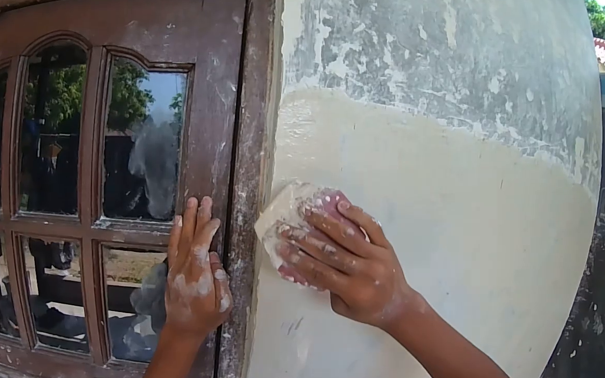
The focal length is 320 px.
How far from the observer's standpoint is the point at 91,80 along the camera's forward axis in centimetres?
31.7

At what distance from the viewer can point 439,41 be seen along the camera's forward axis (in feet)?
1.30

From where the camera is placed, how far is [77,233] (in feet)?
1.10

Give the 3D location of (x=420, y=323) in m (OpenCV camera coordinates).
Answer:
(0.136, 0.139, 0.310)

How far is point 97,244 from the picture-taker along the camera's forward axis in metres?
0.34

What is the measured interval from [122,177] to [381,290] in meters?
0.33

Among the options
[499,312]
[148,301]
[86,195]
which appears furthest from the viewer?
[499,312]

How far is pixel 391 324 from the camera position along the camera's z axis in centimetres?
30.8

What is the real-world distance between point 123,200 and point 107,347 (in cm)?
23.3

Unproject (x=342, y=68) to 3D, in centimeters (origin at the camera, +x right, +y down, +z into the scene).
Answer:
(5.3, -14.3, 36.1)

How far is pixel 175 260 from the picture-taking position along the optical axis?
346mm

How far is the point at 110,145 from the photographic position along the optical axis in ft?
1.14

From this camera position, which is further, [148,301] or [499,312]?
[499,312]

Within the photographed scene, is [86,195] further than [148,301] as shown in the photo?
No

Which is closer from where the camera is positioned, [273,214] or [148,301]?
[273,214]

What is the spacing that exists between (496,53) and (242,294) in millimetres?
555

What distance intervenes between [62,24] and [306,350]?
0.56 meters

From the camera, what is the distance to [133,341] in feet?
1.25

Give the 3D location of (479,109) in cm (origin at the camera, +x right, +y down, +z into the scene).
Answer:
(27.9, -12.6, 42.8)

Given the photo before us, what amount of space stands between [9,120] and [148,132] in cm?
21.2

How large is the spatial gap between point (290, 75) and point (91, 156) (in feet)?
0.85

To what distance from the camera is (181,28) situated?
0.34m

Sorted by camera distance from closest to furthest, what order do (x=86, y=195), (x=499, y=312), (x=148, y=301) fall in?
(x=86, y=195), (x=148, y=301), (x=499, y=312)
